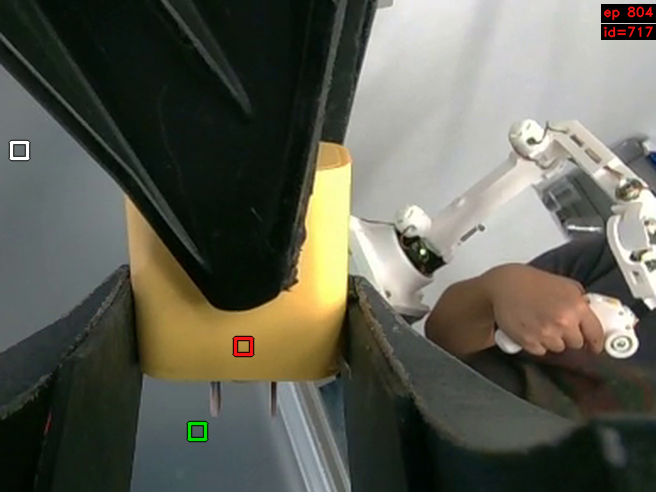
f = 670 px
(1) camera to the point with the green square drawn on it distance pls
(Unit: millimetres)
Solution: 592 mm
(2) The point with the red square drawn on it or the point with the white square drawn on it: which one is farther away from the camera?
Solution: the point with the white square drawn on it
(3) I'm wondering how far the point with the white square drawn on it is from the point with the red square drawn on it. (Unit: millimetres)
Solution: 546 mm
